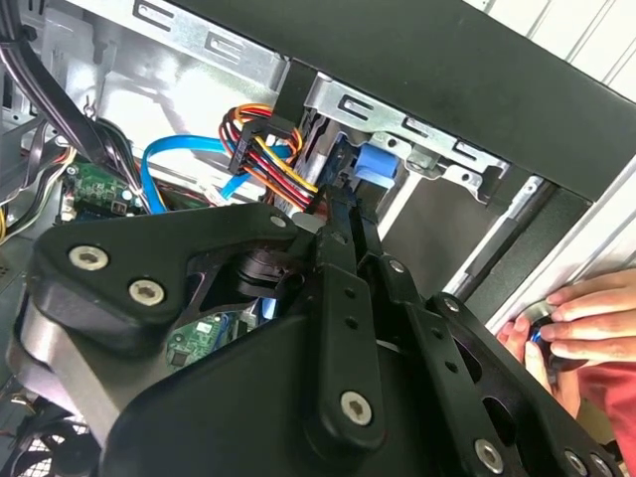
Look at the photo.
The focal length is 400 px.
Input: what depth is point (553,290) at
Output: 42.1 centimeters.
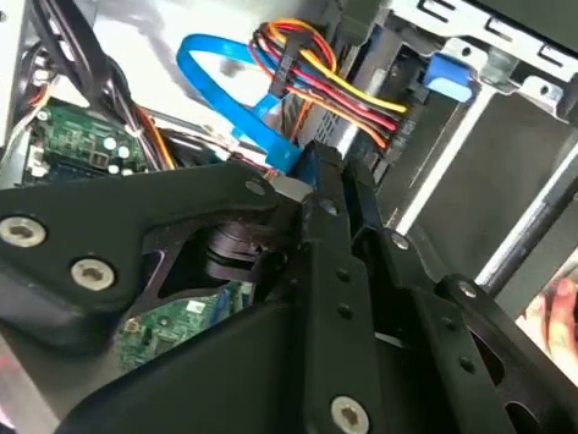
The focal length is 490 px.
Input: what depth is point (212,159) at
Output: 28.7 centimeters.
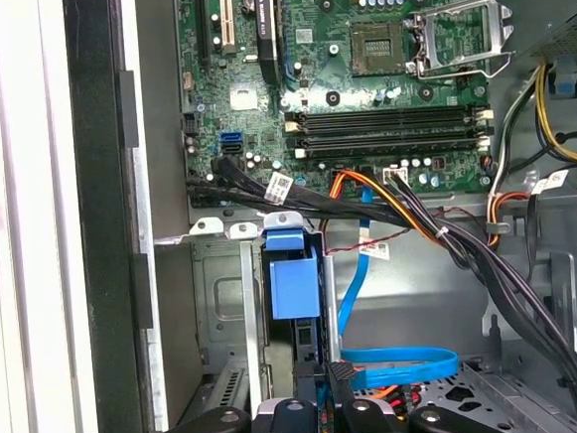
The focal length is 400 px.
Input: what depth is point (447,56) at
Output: 31.6 centimeters.
